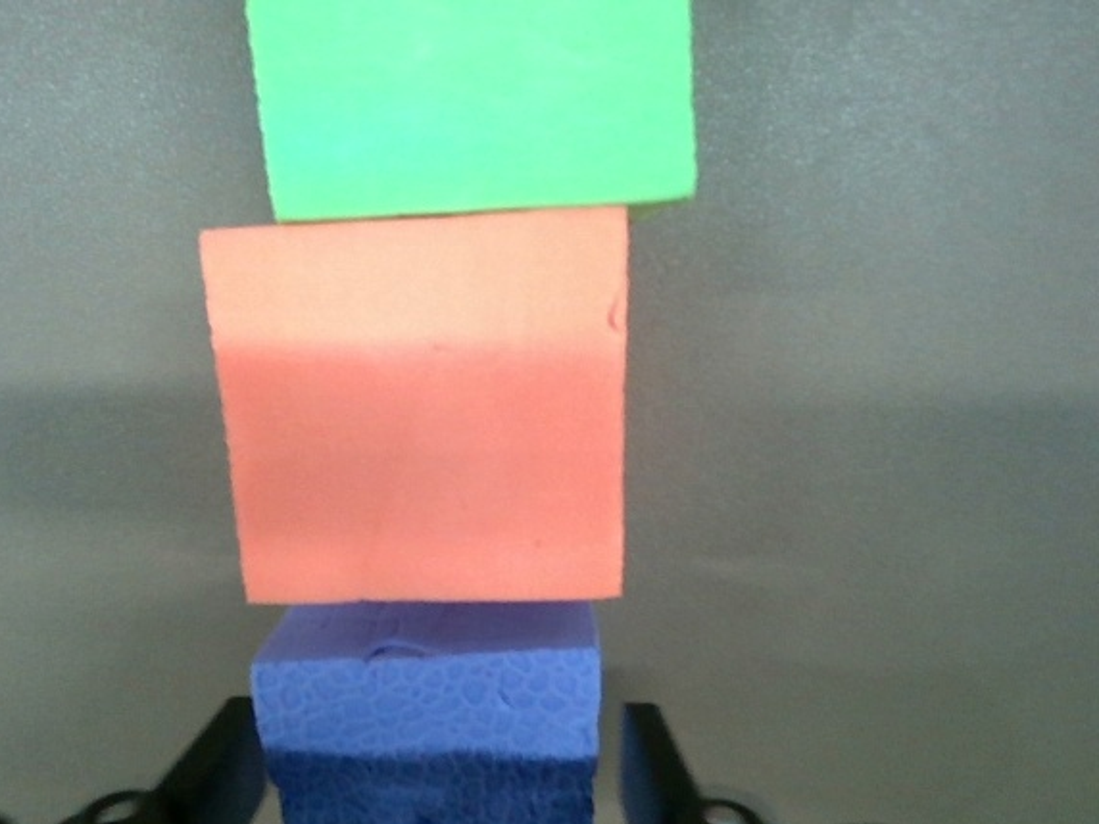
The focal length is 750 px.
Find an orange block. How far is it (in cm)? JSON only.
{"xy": [421, 369], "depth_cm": 10.3}
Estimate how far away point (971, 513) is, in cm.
16.9
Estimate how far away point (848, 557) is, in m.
0.173
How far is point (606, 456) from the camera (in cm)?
10.4
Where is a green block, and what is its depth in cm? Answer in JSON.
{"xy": [400, 106], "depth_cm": 9.6}
